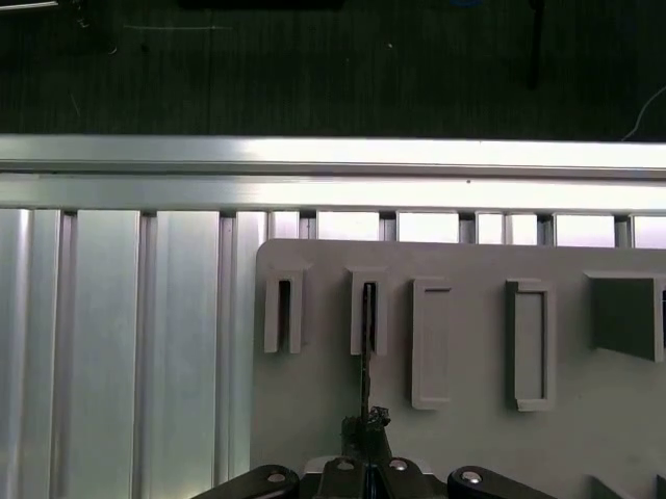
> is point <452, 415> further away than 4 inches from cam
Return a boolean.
true
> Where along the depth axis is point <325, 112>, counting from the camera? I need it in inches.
40.7 inches
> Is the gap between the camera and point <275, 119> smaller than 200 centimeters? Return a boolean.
true
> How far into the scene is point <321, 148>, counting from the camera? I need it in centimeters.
20.5 centimeters
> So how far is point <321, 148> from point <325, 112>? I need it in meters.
0.884 meters
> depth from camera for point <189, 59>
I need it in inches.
40.9 inches
